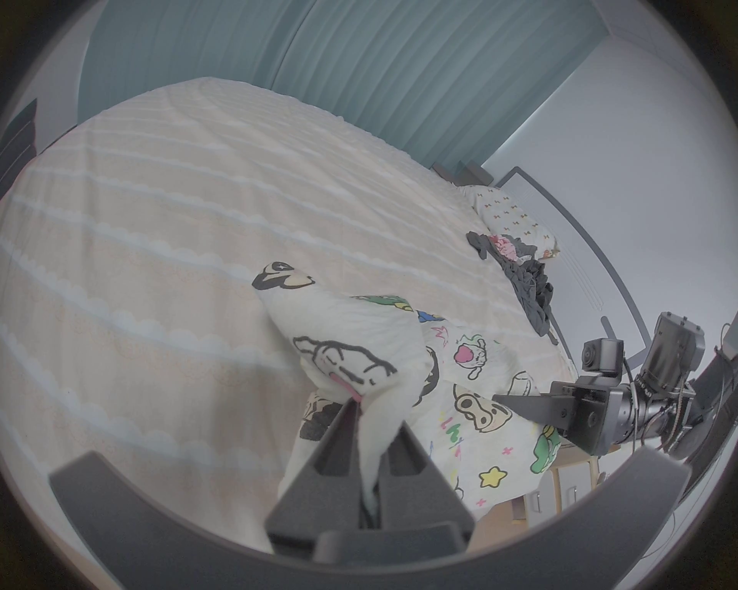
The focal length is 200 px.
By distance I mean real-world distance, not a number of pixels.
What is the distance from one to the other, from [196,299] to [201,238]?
0.235ft

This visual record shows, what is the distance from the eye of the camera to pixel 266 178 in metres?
0.260

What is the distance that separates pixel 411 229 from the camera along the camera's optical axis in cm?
41.1

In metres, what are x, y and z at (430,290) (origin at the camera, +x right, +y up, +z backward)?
(0.102, 0.007, -0.317)

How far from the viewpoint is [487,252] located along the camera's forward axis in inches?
28.15

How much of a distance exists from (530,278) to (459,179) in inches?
50.85

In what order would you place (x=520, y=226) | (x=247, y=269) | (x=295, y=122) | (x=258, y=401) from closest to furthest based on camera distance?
(x=258, y=401), (x=247, y=269), (x=295, y=122), (x=520, y=226)

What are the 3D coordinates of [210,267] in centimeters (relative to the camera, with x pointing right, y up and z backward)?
(-14.7, 2.5, -15.6)

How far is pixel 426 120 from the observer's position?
108.7cm

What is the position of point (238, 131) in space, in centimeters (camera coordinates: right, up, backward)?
(-27.0, 34.0, -29.5)

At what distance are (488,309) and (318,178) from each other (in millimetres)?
449

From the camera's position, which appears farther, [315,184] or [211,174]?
[315,184]

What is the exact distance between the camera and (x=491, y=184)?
1.332 meters

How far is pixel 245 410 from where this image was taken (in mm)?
117

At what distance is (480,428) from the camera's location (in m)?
0.107

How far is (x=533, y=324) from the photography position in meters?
0.579

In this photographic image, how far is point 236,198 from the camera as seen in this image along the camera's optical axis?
0.212m

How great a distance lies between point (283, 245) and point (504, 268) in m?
0.841

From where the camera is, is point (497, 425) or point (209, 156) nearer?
point (497, 425)

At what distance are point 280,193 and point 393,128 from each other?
1356 millimetres

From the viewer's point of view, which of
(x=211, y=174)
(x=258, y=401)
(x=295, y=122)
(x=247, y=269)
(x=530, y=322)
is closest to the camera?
(x=258, y=401)

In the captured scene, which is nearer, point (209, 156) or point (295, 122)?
point (209, 156)

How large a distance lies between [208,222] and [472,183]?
179.4 centimetres
